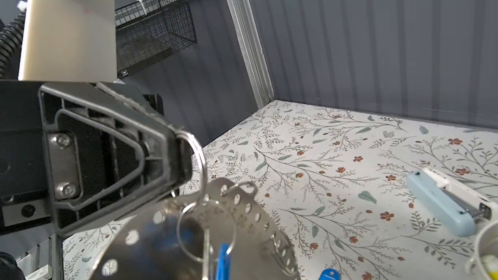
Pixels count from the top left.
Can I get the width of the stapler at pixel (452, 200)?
It measures about 2.2 inches.
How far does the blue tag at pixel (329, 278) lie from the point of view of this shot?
Close to 13.7 inches.
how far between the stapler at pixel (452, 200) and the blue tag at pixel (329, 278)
It's about 6.9 inches.
